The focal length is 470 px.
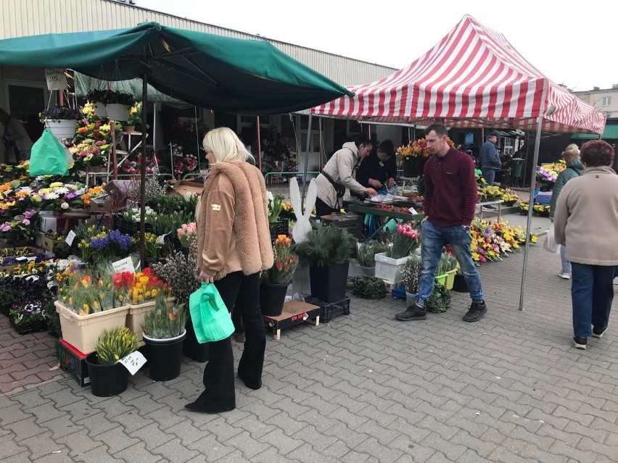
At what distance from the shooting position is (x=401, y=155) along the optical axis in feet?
25.4

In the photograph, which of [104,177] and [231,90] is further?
[104,177]

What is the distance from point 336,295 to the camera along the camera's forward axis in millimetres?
4871

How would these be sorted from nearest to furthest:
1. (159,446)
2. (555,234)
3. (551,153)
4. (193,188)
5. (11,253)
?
1. (159,446)
2. (555,234)
3. (11,253)
4. (193,188)
5. (551,153)

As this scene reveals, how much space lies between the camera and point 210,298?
2879mm

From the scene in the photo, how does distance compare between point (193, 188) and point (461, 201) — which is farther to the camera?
point (193, 188)

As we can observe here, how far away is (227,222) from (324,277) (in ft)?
6.81

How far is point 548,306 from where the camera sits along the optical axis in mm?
5574

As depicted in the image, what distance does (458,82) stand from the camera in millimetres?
5508

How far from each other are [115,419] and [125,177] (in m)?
5.07

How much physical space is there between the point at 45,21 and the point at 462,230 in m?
8.74

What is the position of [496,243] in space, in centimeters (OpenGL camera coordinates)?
(325, -21, -812)

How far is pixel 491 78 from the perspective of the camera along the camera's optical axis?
5.37 metres

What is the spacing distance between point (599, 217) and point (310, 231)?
2682 mm

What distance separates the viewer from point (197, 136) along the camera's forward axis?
1267 cm

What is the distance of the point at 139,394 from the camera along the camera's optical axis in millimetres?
3260

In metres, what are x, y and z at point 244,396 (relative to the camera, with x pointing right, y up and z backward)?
(-0.45, -1.16, -3.28)

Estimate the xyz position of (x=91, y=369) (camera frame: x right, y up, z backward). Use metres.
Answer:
(-1.47, -0.93, -3.17)

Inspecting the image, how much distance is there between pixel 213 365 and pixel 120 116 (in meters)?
3.61

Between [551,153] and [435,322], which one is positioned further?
[551,153]

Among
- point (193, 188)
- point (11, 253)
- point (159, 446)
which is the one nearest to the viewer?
point (159, 446)

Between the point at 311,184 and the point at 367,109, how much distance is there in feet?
4.05

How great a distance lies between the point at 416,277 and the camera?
5.23m
